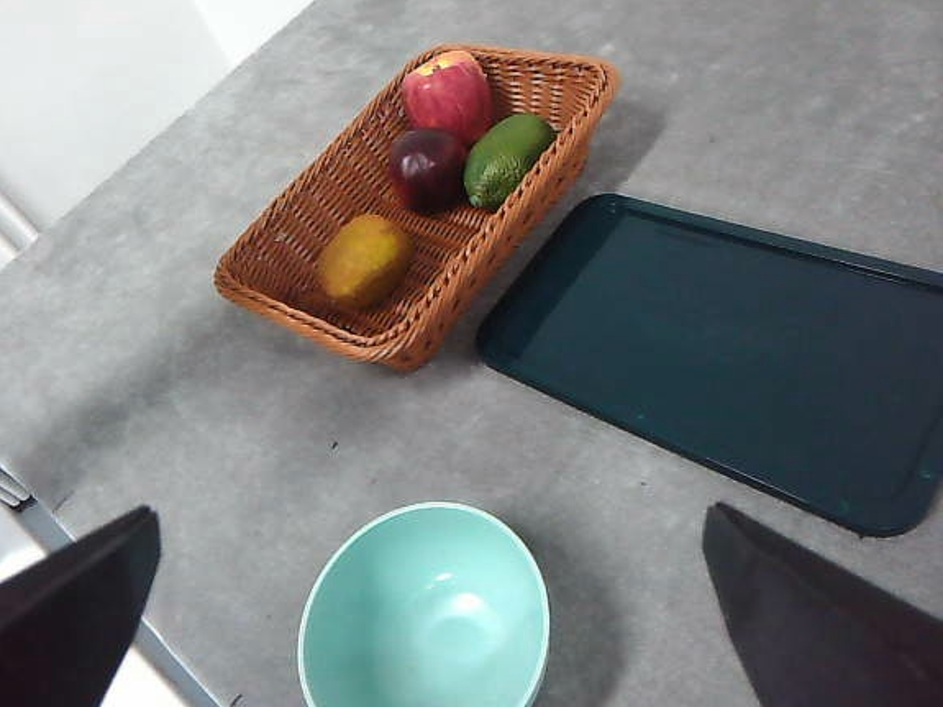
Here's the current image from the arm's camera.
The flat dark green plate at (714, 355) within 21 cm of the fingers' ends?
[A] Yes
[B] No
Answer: B
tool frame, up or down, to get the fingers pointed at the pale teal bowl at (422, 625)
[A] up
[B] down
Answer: B
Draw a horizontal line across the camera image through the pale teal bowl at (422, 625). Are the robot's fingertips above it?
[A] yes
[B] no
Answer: A
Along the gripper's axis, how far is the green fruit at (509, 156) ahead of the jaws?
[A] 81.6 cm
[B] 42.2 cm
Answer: B
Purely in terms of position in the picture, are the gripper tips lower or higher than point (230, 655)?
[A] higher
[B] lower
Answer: A
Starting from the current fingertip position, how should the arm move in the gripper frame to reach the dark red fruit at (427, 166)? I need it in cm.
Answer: 0.3 cm to the left, then 0.3 cm up, then 43.8 cm forward
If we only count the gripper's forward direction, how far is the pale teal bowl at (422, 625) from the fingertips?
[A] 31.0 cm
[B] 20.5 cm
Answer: B
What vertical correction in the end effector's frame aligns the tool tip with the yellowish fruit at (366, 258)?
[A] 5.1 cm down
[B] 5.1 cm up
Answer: A
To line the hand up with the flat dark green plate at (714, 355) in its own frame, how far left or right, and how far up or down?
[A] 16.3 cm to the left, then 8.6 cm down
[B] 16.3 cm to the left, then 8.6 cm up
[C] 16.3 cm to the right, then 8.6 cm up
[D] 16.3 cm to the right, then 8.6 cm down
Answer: D
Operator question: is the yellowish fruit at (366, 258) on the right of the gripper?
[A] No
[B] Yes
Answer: A
